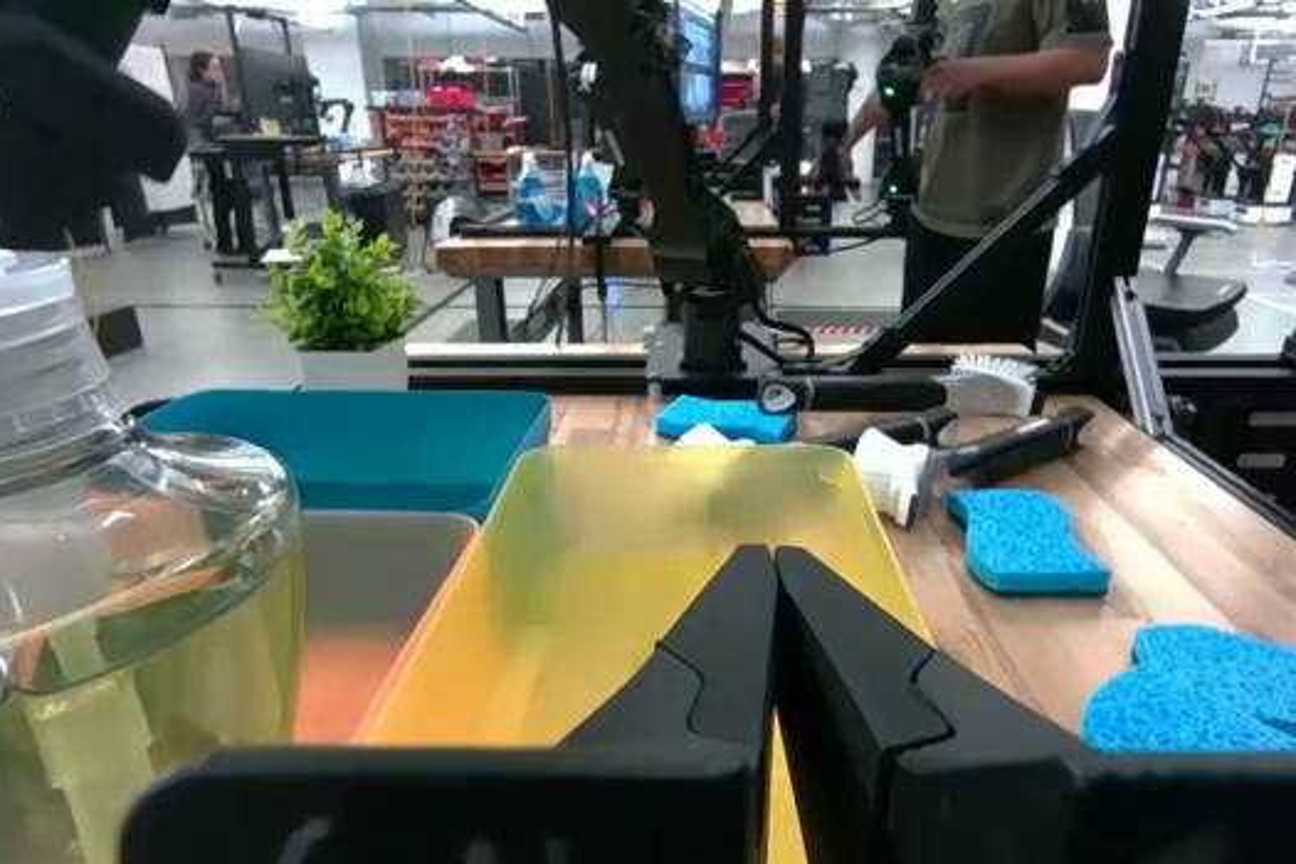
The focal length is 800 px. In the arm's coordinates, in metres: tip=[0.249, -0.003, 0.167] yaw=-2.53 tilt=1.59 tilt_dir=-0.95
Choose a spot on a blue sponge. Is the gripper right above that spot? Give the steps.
Blue sponge: at (1223, 692)
Spot straight below the gripper: below the image
Error right in the image ≈ 0.218 m
Error up in the image ≈ 0.203 m
Image right, in the arm's axes = (cos(yaw), sin(yaw)) = (cos(-2.53), sin(-2.53)) = (-0.819, -0.574)
Image up, in the arm's axes = (-sin(yaw), cos(yaw)) = (0.574, -0.819)
Move = error right · image right + error up · image up = 0.218 · (-0.819, -0.574) + 0.203 · (0.574, -0.819) = (-0.062, -0.291) m
Target = tip + move = (0.249, -0.003) + (-0.062, -0.291) = (0.187, -0.294) m
Distance to move = √((-0.062)² + (-0.291)²) = 0.298 m
Lined up (within 0.02 m)? 0.298 ≥ 0.02, so no
